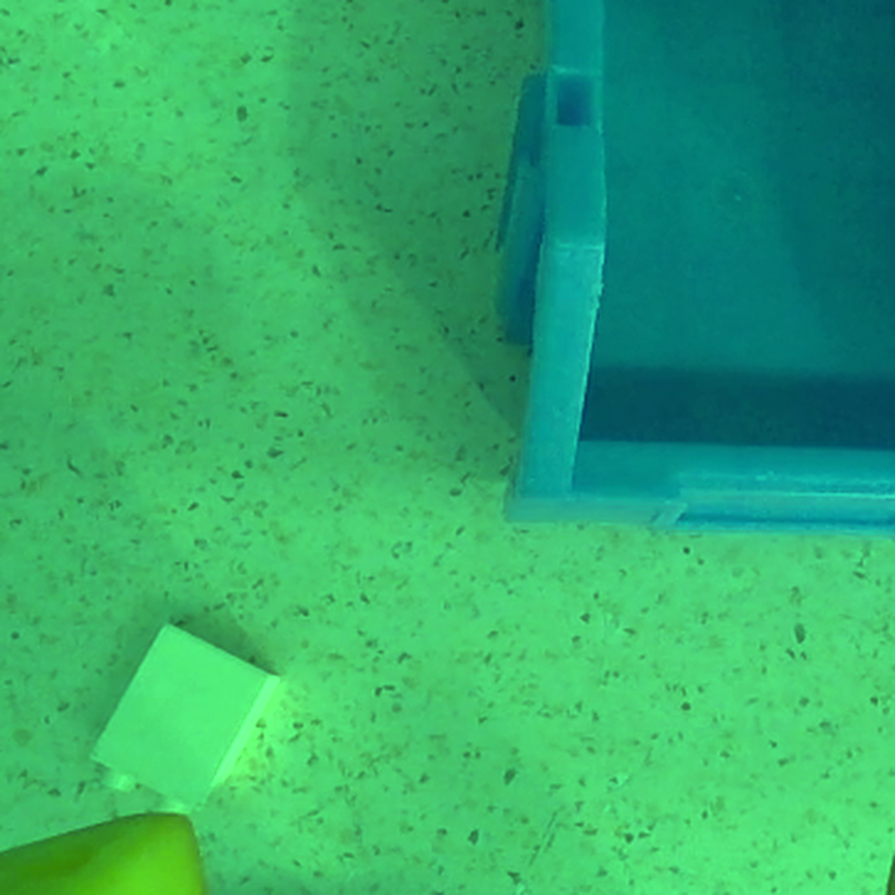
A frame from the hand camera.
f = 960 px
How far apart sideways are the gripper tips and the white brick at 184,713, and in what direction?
92 mm left

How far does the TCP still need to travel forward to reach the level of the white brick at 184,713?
127 mm

